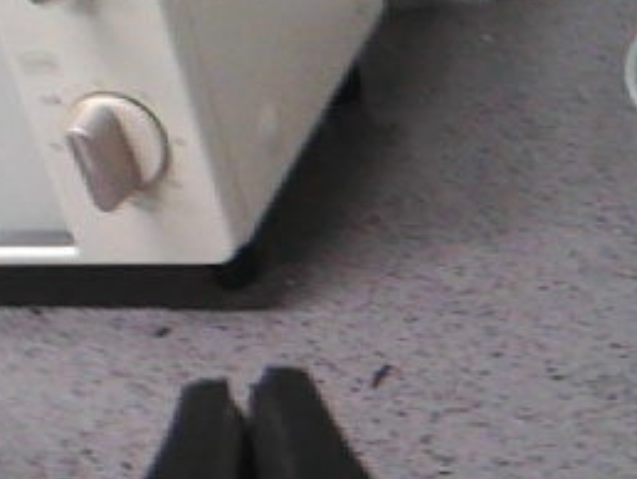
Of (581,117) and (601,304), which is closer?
(601,304)

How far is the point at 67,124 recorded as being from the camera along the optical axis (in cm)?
40.8

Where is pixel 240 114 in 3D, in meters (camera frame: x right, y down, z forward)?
(-0.027, -0.044, 0.420)

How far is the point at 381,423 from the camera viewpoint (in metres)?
0.38

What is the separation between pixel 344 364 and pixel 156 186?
0.09m

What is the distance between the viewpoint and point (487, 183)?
18.87 inches

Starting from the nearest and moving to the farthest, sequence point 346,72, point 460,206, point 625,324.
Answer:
1. point 625,324
2. point 460,206
3. point 346,72

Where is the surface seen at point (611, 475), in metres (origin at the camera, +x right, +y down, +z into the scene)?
(0.079, 0.063, 0.340)

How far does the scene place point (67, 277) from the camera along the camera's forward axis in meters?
0.49

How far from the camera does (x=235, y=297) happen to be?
451mm

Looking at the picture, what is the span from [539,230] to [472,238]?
0.95 inches

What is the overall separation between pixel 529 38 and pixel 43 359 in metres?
0.28

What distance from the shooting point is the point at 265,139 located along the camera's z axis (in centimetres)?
43.9

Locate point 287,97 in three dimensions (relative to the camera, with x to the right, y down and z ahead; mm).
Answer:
(-12, -54, 459)

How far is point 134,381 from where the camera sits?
42.1 cm

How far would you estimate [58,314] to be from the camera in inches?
18.40

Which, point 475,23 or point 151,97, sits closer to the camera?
point 151,97

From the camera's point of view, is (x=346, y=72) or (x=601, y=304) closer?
(x=601, y=304)

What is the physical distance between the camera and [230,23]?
1.358 feet

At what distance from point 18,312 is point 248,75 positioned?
0.449 ft

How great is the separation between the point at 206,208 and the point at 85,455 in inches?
3.55

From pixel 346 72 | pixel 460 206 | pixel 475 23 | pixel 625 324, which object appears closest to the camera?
pixel 625 324

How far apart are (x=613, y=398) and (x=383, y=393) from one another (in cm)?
7.0
